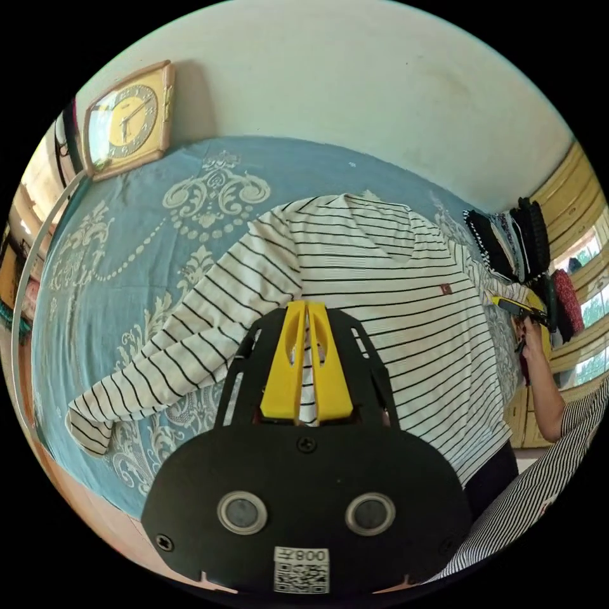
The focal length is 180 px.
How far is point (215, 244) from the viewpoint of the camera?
263mm

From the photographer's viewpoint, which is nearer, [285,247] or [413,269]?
[285,247]

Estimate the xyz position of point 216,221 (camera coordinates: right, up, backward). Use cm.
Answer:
(-16.7, 16.3, -27.7)

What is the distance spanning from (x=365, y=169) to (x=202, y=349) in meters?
0.628

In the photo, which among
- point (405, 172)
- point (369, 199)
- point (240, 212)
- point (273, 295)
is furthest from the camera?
point (405, 172)

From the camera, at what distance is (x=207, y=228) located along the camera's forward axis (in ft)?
0.883

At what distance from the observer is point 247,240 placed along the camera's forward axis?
267 millimetres

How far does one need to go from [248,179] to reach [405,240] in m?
0.387

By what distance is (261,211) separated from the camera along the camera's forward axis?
302 millimetres

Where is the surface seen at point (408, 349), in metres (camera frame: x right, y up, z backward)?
(0.170, -0.066, -0.266)

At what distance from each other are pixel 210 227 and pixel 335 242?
22.8cm

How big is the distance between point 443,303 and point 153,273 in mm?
558

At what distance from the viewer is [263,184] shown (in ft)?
1.071

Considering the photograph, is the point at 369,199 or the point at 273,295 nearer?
the point at 273,295

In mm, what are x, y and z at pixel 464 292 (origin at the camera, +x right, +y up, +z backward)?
(398, 45, -347)

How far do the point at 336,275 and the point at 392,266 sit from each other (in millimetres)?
124

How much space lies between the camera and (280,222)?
288 millimetres

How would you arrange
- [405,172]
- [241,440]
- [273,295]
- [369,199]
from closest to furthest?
[241,440] → [273,295] → [369,199] → [405,172]

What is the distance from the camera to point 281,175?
34.7 cm

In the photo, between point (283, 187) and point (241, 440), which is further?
point (283, 187)

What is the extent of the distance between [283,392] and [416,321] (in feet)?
0.987

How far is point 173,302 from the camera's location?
22.0cm

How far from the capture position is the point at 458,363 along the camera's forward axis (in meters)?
0.282
